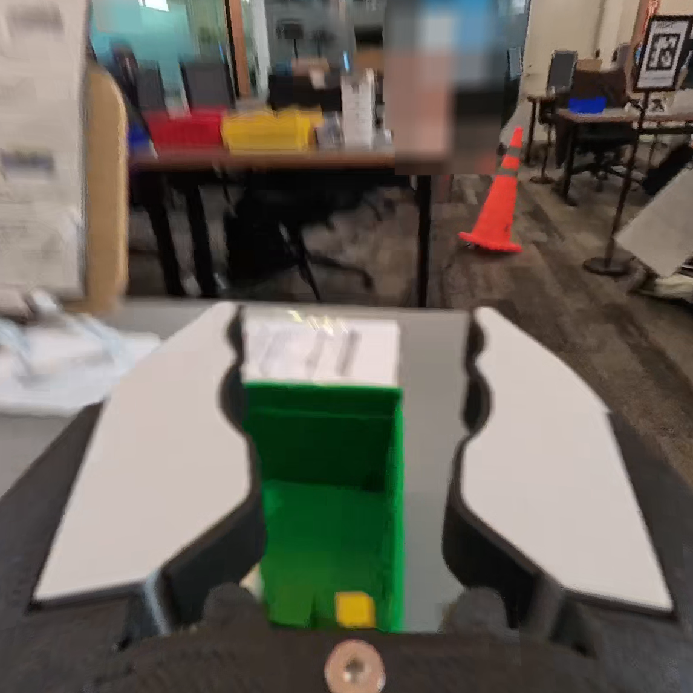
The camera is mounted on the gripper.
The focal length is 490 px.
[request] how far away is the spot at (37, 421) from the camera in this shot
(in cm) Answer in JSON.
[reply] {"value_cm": 54.2}
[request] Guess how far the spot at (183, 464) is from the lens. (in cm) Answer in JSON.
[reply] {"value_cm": 8.0}
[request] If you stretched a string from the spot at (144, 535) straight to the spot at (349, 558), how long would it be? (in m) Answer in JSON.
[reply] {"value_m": 0.333}
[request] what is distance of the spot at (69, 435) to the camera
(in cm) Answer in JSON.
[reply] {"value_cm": 8.6}
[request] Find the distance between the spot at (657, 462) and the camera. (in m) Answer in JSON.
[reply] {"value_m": 0.080}
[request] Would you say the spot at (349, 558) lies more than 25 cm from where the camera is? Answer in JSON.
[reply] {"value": true}
